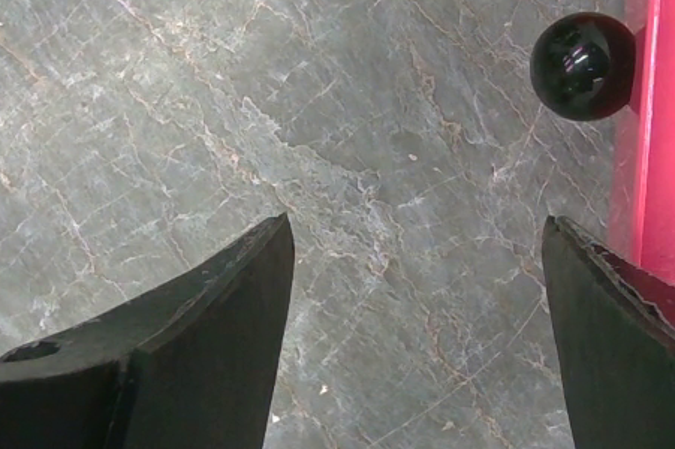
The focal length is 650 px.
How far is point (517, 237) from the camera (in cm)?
29.3
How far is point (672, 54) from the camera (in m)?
0.193
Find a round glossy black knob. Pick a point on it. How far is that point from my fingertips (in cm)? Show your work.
Where the fingertips would meet: at (416, 229), depth: about 15.0 cm
Round glossy black knob: at (582, 50), depth: about 17.4 cm
Forward = object depth - fingertip depth = 17.4 - 15.0 = 2.4 cm
Right of the fingertips: about 4.4 cm
Down from the fingertips: about -4.5 cm
Straight-line distance = sqrt(forward^2 + right^2 + down^2) = sqrt(2.4^2 + 4.4^2 + (-4.5)^2) = 6.7 cm
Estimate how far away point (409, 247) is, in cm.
28.8
